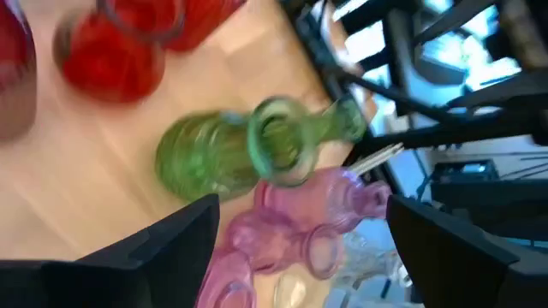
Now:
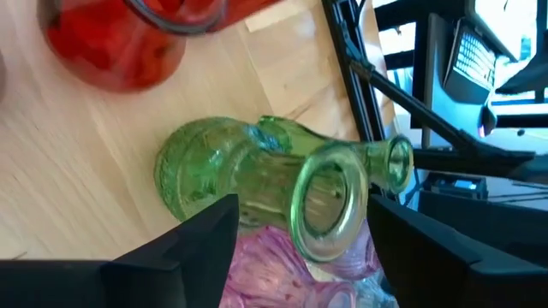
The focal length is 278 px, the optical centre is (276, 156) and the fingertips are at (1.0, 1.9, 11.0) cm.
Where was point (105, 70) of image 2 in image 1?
[107, 86]
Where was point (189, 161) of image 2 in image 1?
[178, 148]
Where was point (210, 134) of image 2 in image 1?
[191, 123]
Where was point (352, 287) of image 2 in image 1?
[335, 235]
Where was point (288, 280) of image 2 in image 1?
[278, 237]
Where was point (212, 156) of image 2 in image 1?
[195, 140]
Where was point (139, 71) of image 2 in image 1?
[133, 83]
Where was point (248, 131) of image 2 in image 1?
[223, 114]
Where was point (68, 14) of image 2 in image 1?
[76, 49]
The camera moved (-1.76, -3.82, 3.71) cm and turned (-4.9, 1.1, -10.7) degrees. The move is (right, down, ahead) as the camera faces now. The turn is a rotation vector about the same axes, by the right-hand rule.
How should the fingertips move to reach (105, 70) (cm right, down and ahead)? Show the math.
Same point in image 1: (107, 86)
Lens distortion: small
With the camera's turn undone = (107, 86) rotated by (4.9, -1.1, 10.7) degrees = (113, 27)
Shift in y = 27 - 70 = -43 px
Pixels from centre = 27 - 156 = -129 px
Depth = (focal length × move down - pixels from centre × move ahead) / shift = (278 × (-3.82) - (-129) × 3.71) / (-43) = (-1061.96 - (-478.59)) / (-43) = -583.37 / (-43) = 13.6 cm
Right of the camera = (x - centre x) × depth / focal length = (105 - 276) × 13.6 / 278 = -8.4 cm
Down from the camera = (y - centre y) × depth / focal length = (70 - 156) × 13.6 / 278 = -4.2 cm
From the fingertips = (right, down, depth) - fingertips = (-8.4, -4.2, 13.6) - (1.0, 1.9, 11.0) = (-9.4, -6.1, 2.6) cm
If I closed now, would that point be between the fingertips? no
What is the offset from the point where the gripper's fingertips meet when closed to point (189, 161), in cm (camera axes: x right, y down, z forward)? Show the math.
Same point in image 1: (178, 148)
Lens distortion: small
With the camera's turn undone = (178, 148) rotated by (4.9, -1.1, 10.7) degrees = (177, 105)
Shift in y = 105 - 161 = -56 px
Pixels from centre = 105 - 156 = -51 px
Depth = (focal length × move down - pixels from centre × move ahead) / shift = (278 × (-3.82) - (-51) × 3.71) / (-56) = (-1061.96 - (-189.21)) / (-56) = -872.75 / (-56) = 15.6 cm
Right of the camera = (x - centre x) × depth / focal length = (189 - 276) × 15.6 / 278 = -4.9 cm
Down from the camera = (y - centre y) × depth / focal length = (161 - 156) × 15.6 / 278 = 0.3 cm
From the fingertips = (right, down, depth) - fingertips = (-4.9, 0.3, 15.6) - (1.0, 1.9, 11.0) = (-5.9, -1.6, 4.6) cm
If I closed now, would that point be between the fingertips? no
